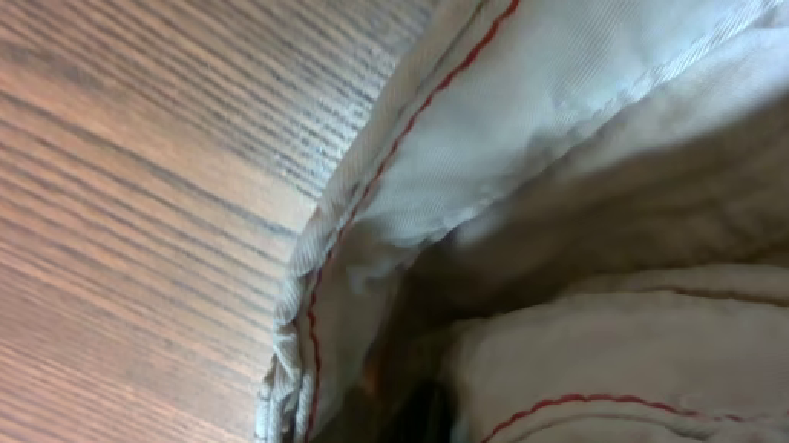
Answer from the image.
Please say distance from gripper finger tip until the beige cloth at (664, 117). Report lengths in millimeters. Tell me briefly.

I estimate 67 mm.

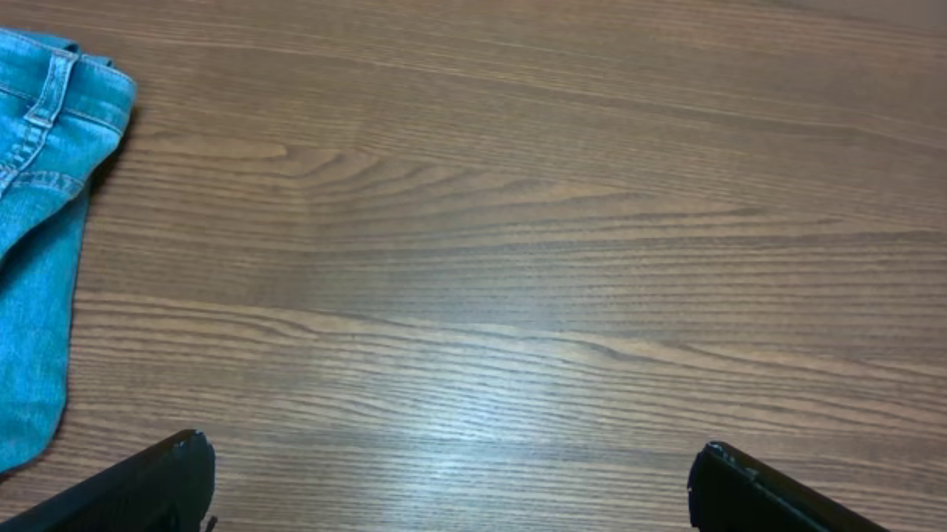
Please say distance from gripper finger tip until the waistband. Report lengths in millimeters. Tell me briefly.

I estimate 365 mm.

